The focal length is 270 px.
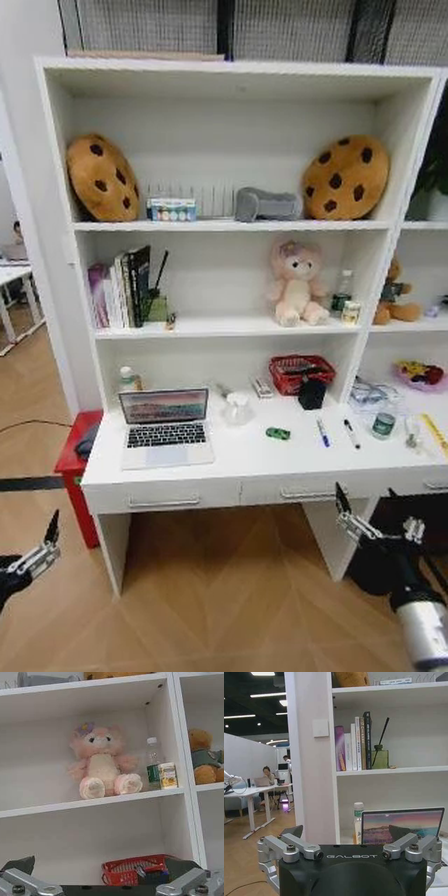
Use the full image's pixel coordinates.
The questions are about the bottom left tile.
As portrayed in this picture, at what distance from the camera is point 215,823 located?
1.090 meters

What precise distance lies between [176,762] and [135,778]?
14.0cm

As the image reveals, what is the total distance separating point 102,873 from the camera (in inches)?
39.20

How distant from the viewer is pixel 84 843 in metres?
0.996

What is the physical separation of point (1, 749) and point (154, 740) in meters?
0.548

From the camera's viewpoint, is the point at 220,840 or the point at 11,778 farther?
the point at 220,840

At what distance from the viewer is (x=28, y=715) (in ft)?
3.086

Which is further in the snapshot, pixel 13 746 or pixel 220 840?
pixel 220 840

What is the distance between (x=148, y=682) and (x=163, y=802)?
0.415 meters

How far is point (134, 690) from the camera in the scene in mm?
894

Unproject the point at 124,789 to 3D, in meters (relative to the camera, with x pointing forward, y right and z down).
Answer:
(0.824, 0.036, 0.018)

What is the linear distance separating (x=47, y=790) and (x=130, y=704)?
1.430 feet

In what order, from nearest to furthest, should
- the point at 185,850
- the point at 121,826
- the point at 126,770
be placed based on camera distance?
1. the point at 185,850
2. the point at 126,770
3. the point at 121,826

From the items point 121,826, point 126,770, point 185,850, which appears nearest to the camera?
point 185,850

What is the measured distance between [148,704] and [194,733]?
0.636 ft

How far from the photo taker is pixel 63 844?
0.983 meters

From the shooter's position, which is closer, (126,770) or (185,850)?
(185,850)

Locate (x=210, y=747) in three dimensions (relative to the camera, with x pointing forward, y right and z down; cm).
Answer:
(112.3, 38.8, -14.4)

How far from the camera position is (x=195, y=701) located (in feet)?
3.597

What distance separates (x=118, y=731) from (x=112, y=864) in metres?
0.479

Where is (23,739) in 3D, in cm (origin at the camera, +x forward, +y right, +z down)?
(99.3, -32.6, -16.5)

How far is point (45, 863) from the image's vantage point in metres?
0.966

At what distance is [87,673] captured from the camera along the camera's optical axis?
3.262 feet
